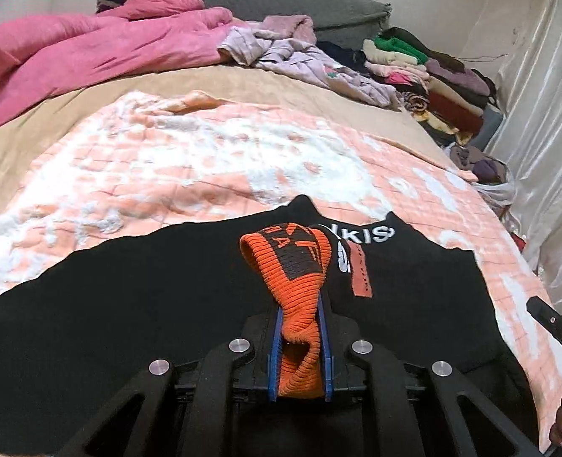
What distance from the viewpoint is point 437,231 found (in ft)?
1.20

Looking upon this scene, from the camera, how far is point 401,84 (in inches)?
51.07

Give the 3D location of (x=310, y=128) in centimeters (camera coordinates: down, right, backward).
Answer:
(-19.8, 5.7, -48.5)

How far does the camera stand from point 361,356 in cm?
6.7

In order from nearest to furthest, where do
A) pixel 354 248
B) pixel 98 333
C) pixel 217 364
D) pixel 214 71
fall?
pixel 217 364 < pixel 98 333 < pixel 354 248 < pixel 214 71

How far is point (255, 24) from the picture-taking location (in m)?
1.20

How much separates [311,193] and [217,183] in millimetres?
121

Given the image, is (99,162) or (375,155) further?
(375,155)

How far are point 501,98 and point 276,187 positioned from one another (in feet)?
7.07

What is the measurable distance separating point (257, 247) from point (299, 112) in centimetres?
50.9

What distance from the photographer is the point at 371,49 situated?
4.789 ft

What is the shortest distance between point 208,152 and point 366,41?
1879mm

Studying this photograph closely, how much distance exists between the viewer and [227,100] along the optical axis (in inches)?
18.61

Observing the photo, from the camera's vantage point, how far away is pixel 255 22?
1257mm

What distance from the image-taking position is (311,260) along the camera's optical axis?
0.11 meters

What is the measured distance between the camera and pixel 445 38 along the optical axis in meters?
1.49

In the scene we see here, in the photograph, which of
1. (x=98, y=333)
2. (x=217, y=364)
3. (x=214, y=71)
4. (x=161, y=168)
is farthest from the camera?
(x=214, y=71)

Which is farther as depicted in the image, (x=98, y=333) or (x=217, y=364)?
(x=98, y=333)

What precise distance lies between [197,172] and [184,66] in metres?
0.55

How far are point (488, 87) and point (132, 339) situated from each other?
90.08 inches

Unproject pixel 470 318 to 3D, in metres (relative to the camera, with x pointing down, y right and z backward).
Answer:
(0.107, 0.223, -0.235)

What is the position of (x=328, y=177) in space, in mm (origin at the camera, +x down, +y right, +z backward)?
(-74, 68, -366)

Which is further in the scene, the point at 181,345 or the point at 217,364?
the point at 181,345
